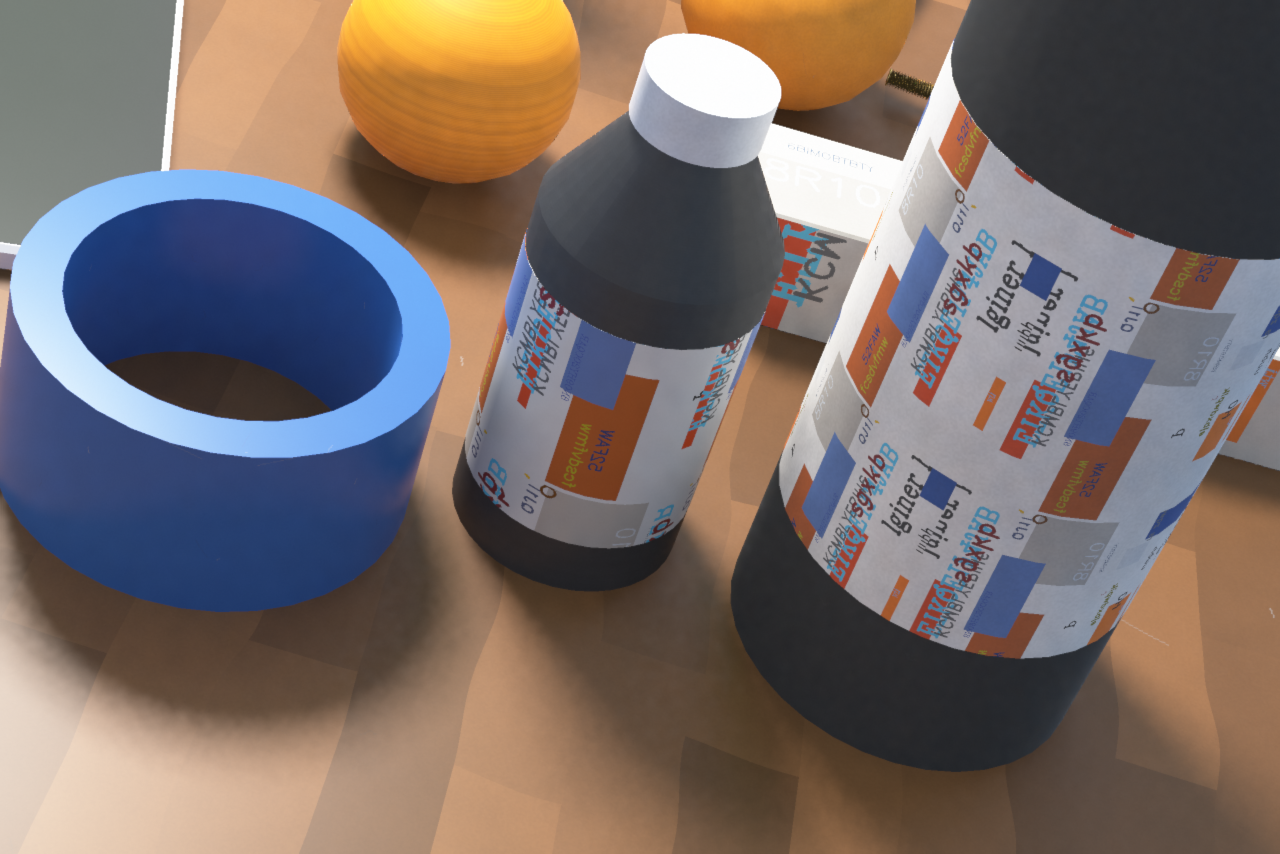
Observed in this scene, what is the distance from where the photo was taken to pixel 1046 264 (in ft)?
1.511

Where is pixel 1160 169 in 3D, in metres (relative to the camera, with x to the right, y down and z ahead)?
(0.097, -0.048, 0.440)

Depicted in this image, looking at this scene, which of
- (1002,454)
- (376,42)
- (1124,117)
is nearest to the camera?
(1124,117)

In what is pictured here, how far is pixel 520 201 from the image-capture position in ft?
2.202

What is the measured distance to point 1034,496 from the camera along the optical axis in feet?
1.616

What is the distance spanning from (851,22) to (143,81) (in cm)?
20.6

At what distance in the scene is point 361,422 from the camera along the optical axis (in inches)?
20.22

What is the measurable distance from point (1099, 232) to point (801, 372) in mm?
202

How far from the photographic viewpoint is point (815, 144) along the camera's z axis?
66.4 centimetres

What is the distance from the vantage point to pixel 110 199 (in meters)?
0.547

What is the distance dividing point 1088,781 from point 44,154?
1.011 ft

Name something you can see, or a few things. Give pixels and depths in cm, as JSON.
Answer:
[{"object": "bottle", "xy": [626, 326], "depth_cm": 51.0}]

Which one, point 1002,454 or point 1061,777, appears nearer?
point 1002,454

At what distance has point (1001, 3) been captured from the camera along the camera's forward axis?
455mm

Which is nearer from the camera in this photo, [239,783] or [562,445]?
[239,783]

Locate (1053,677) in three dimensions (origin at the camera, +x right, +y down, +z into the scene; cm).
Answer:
(9.4, 5.7, 53.8)

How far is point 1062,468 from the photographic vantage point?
48.7cm

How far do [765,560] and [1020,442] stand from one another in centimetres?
8.8
